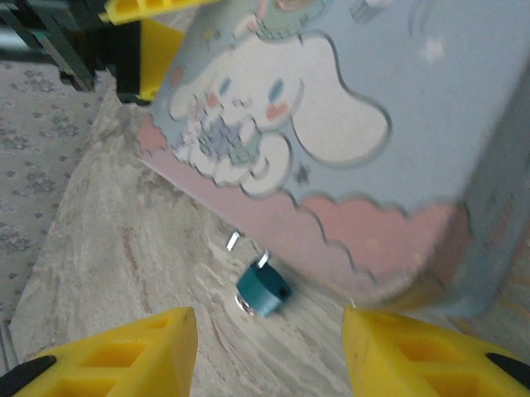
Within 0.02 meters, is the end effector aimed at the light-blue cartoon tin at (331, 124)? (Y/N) N
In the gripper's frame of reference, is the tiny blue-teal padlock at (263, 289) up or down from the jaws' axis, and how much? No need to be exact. down by 4 centimeters
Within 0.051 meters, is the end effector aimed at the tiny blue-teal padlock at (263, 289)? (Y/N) Y
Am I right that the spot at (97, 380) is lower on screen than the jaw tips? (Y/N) Y
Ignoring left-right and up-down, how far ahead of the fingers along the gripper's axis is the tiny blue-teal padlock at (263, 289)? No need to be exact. 5 centimeters
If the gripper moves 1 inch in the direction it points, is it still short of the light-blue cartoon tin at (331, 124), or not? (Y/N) N
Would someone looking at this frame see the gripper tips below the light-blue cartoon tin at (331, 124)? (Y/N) Y
